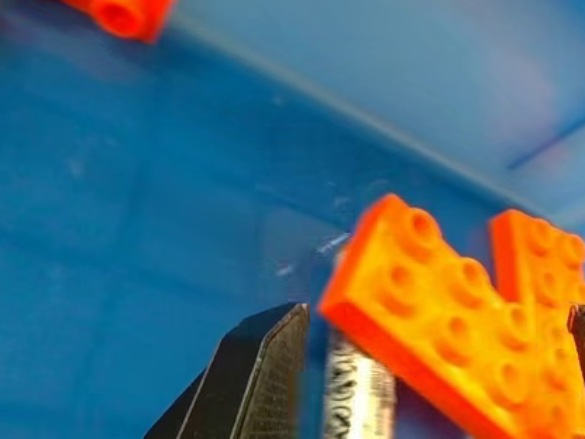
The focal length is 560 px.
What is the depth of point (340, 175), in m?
0.15
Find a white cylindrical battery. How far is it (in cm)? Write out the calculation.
Position in the image: (360, 387)
Edges: (325, 403), (394, 407)
Span in pixels = √((394 − 325)² + (407 − 403)²) = 69 px
Physical span ≈ 1.5 cm
Distance = focal length × physical span / span in pixels = 560 × 1.5 / 69 = 12.2 cm
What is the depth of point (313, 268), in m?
0.13
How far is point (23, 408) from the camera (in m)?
0.09
